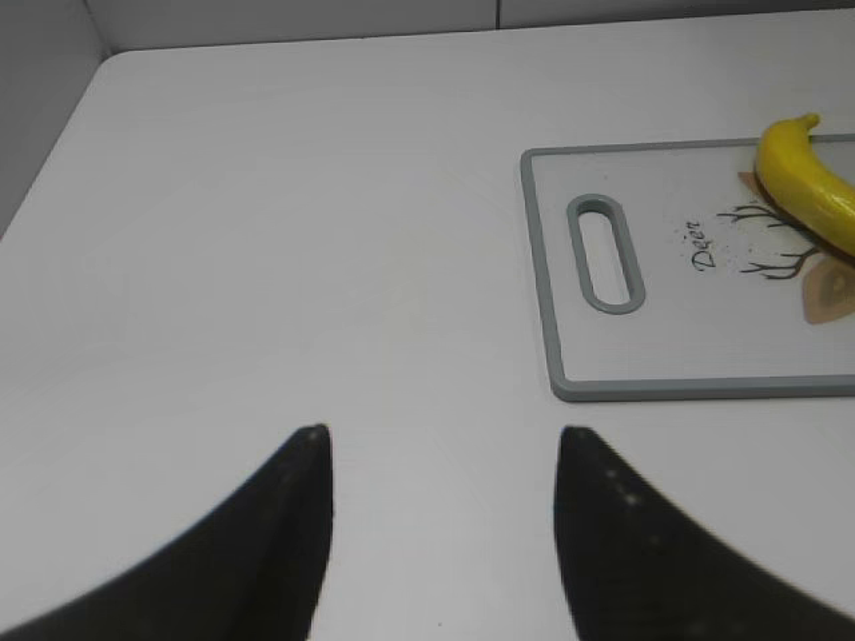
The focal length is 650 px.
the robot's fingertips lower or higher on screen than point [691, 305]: lower
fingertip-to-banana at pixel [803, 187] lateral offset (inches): right: 9.6
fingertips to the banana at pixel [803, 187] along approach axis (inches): 13.3
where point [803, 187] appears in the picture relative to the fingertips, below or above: above
